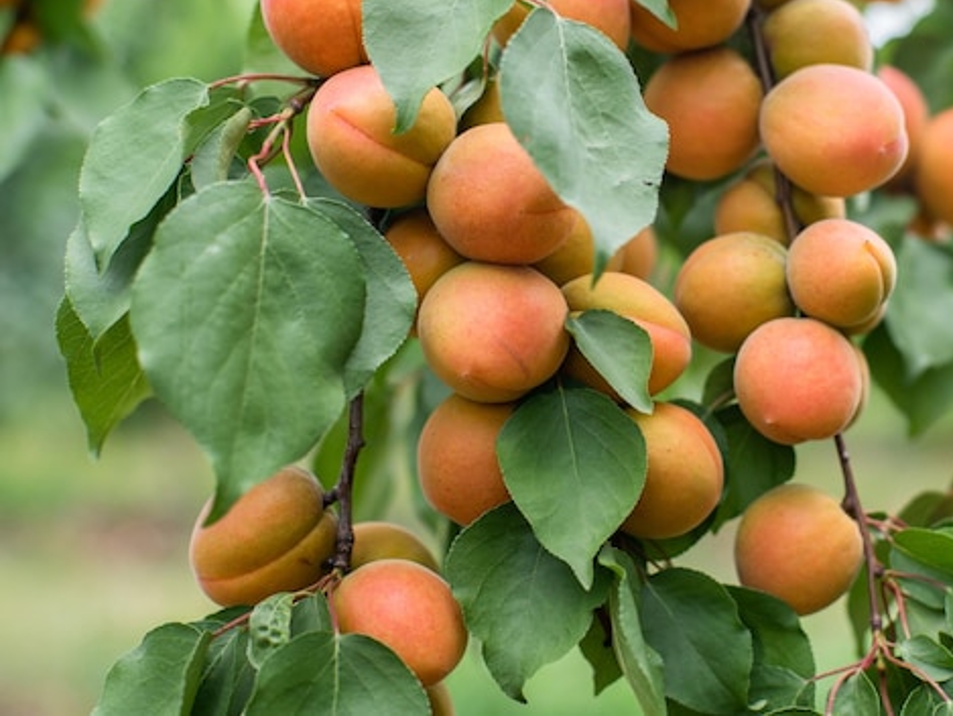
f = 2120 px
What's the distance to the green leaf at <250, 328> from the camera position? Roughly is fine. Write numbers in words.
fifty-seven centimetres

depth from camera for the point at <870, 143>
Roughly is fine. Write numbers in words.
sixty-nine centimetres

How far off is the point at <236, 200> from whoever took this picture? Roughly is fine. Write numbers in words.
fifty-eight centimetres

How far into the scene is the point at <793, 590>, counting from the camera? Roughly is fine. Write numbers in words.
sixty-nine centimetres

